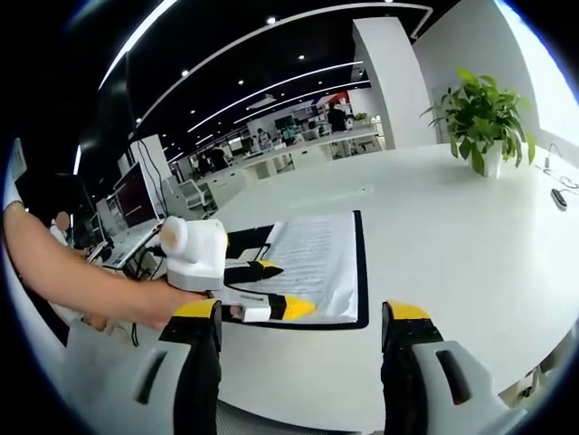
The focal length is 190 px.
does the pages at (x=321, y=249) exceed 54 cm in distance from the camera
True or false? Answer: false
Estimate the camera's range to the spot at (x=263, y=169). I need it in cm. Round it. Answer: 339
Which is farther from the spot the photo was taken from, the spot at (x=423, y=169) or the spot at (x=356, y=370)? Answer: spot at (x=423, y=169)
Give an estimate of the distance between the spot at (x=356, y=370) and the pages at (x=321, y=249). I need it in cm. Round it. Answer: 24
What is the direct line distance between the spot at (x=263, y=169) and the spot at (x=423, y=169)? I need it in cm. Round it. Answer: 311
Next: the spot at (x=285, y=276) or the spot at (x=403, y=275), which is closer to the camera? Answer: spot at (x=403, y=275)
